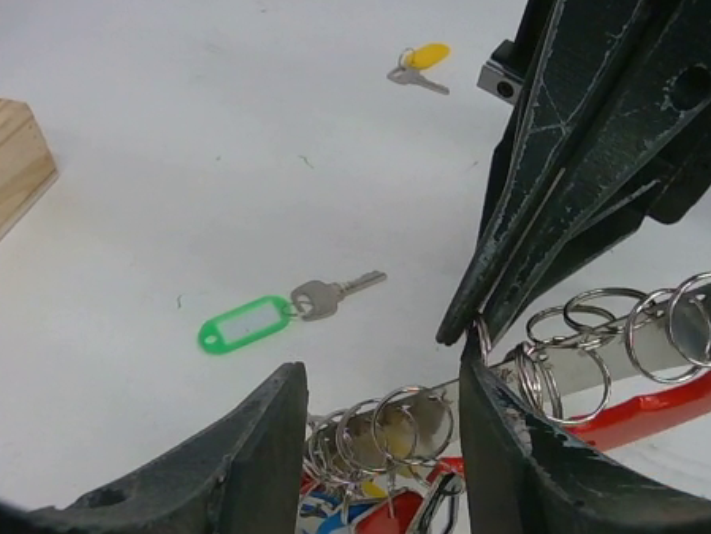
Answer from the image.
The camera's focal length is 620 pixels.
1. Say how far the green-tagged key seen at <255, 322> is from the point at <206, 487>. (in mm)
~242 mm
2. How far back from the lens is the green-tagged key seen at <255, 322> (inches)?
It's about 12.4 in away.
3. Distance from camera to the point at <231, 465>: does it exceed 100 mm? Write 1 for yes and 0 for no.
0
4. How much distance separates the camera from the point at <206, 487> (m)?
0.076 m or so.
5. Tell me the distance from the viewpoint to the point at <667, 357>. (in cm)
It's 13.2 cm away.
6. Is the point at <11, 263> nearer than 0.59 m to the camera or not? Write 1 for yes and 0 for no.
1
